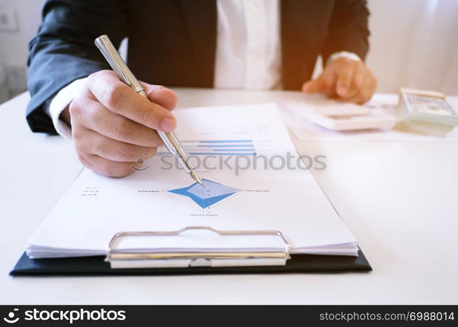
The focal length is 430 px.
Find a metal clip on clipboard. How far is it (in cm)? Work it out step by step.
Location: (195, 255)
Opposite edges: (106, 255), (288, 251)
Size in the image = √((288 - 106)² + (255 - 251)²) = 182 px
Real size ≈ 11.4 cm
Depth = focal length · real size / size in the image = 430 · 11.4 / 182 = 26.9 cm
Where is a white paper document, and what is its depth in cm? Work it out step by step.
Location: (223, 201)
Opposite edges: (37, 229), (315, 182)
Size in the image = √((315 - 37)² + (229 - 182)²) = 282 px
Real size ≈ 21.3 cm
Depth = focal length · real size / size in the image = 430 · 21.3 / 282 = 32.5 cm
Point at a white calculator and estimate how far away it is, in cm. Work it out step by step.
Location: (341, 114)
Opposite edges: (287, 106), (395, 122)
Size in the image = √((395 - 287)² + (122 - 106)²) = 109 px
Real size ≈ 12.7 cm
Depth = focal length · real size / size in the image = 430 · 12.7 / 109 = 50.1 cm
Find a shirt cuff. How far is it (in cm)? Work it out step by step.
Location: (63, 104)
Opposite edges: (57, 132), (73, 80)
Size in the image = √((73 - 57)² + (132 - 80)²) = 54 px
Real size ≈ 5.1 cm
Depth = focal length · real size / size in the image = 430 · 5.1 / 54 = 40.6 cm
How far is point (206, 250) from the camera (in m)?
0.27
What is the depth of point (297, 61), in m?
0.70
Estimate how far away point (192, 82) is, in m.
0.67
